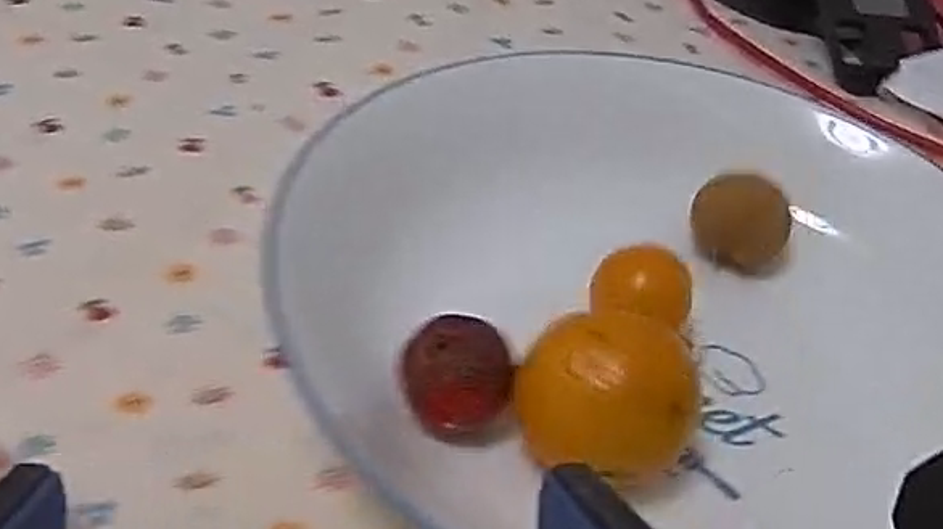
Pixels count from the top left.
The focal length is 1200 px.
After a horizontal flip of the picture, which one should I tell a viewer is the leftmost, the dark red fruit at (457, 378) or the brownish round fruit at (742, 225)?

the brownish round fruit

To tow the brownish round fruit at (742, 225) farther from the dark red fruit at (457, 378), which way should the robot drag it, right or left?

right

If you slide a card upward over the picture from the bottom, which of the brownish round fruit at (742, 225) or the dark red fruit at (457, 378) disappears sooner?

the dark red fruit

